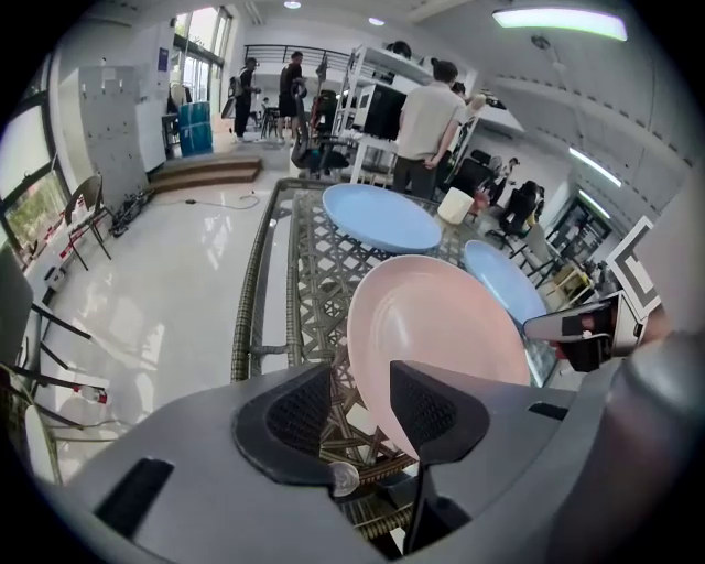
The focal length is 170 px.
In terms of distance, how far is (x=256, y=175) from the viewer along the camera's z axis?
1.791 meters

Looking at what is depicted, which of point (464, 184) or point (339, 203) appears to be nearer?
point (339, 203)

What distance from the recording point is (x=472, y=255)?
0.336 metres

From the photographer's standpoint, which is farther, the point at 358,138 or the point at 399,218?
the point at 358,138

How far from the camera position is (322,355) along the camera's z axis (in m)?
0.158

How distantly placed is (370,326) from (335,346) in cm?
5.2

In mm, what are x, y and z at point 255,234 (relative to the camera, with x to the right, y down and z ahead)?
(-792, -362, 1144)

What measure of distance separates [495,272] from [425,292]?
0.300m

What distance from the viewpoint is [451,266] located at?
0.636ft

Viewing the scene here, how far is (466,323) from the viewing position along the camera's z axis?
0.168 m

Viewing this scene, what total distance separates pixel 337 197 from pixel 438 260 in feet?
0.778

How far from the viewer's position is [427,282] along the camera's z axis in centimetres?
21.2

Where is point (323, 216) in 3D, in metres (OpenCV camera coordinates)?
(-0.069, -0.130, 0.320)

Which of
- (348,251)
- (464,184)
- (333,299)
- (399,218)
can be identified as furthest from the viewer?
(464,184)

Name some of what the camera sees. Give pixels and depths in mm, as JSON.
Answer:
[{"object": "pink plate", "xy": [441, 332], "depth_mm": 158}]

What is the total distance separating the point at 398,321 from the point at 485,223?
4222mm

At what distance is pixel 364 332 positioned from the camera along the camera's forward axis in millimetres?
136

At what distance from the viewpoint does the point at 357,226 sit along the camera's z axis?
0.309 meters
